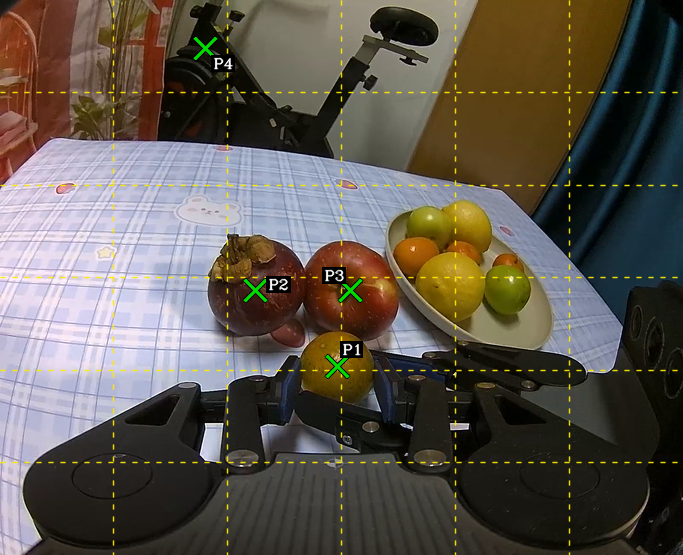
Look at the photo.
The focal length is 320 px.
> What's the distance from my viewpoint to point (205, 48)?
About 79.7 cm
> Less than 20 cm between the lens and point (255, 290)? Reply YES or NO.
YES
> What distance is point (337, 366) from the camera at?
About 14.5 cm
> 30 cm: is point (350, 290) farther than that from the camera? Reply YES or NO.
NO
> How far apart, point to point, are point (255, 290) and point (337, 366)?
About 6.0 cm
